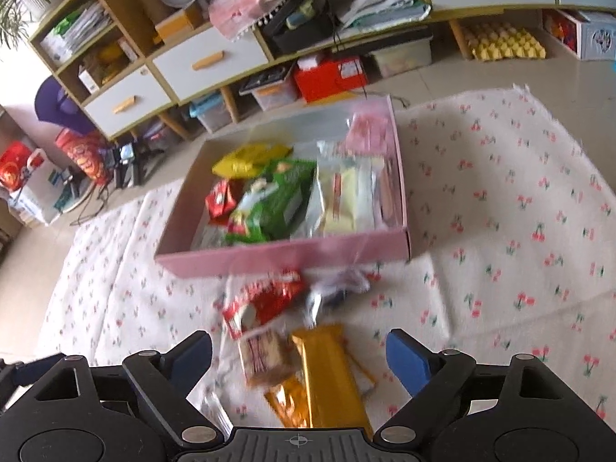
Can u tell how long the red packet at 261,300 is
The length of the red packet at 261,300 is about 3.0 in.
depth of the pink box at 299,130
The camera sees the pink box at 299,130 at a depth of 15.9 in.
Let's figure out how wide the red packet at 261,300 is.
The real-world width of the red packet at 261,300 is close to 1.4 in.
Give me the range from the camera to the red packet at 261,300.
The red packet at 261,300 lies at roughly 10.9 in from the camera.
